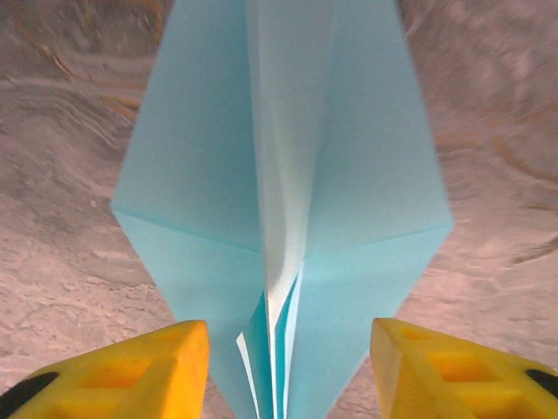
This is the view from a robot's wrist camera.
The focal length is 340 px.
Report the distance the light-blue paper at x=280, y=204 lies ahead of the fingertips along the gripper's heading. 49 millimeters or so.
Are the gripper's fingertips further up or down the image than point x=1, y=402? The gripper's fingertips are further up in the image.
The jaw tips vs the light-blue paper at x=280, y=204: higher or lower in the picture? In the picture, the jaw tips appear lower than the light-blue paper at x=280, y=204.
